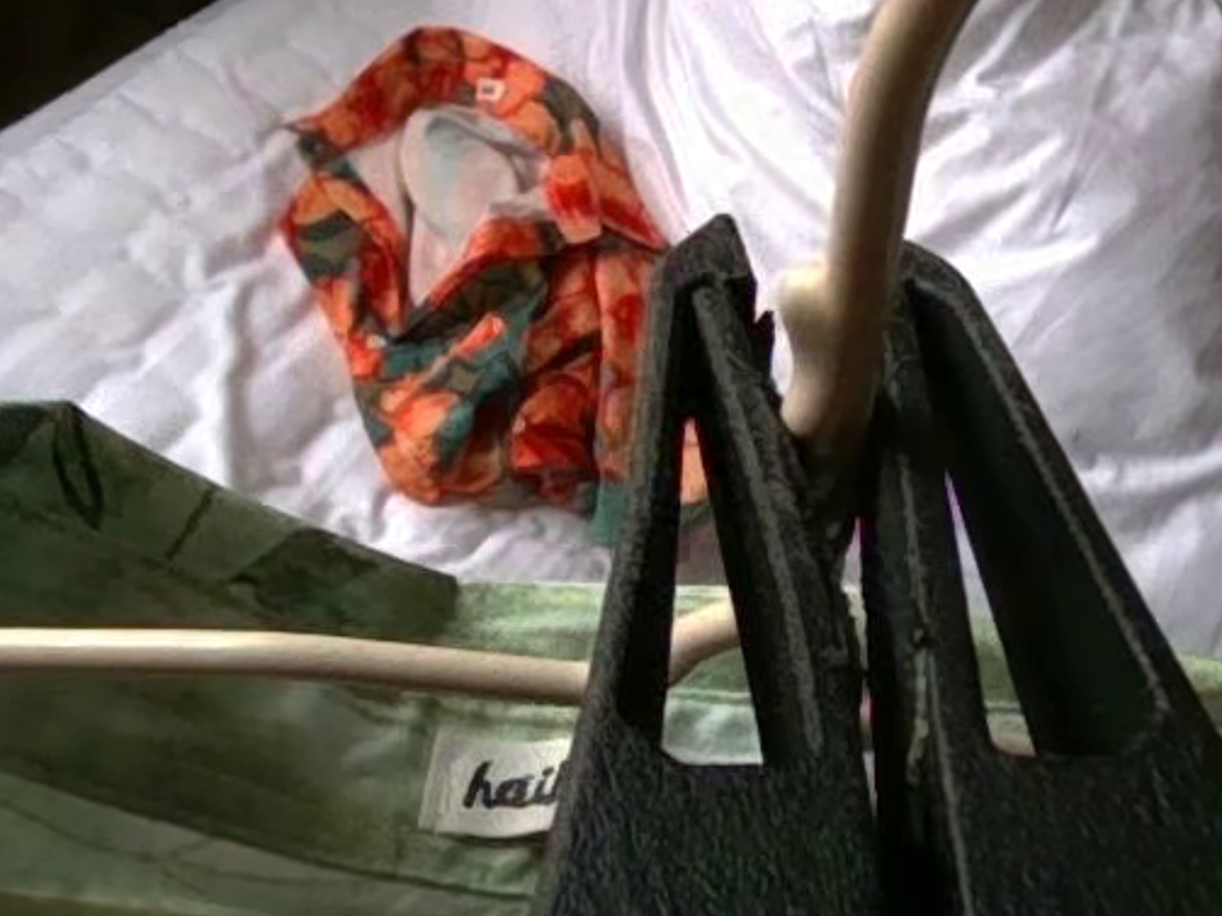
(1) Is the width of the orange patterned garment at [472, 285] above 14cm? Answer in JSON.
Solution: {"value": true}
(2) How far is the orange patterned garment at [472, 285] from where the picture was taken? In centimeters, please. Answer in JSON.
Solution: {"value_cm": 98.0}
